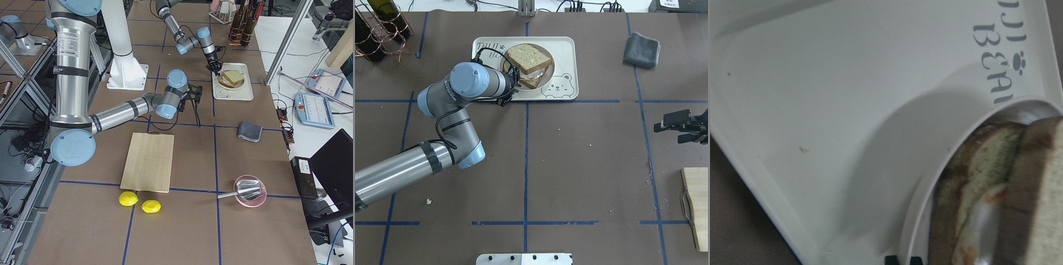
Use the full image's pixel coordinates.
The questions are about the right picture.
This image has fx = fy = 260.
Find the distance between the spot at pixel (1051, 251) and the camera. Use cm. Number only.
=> 13
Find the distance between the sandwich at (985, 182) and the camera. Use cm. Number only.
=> 14
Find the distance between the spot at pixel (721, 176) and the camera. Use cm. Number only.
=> 12
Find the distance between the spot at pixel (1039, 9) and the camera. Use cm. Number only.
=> 23
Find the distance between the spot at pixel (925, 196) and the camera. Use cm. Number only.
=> 15
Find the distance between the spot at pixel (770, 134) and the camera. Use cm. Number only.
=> 12
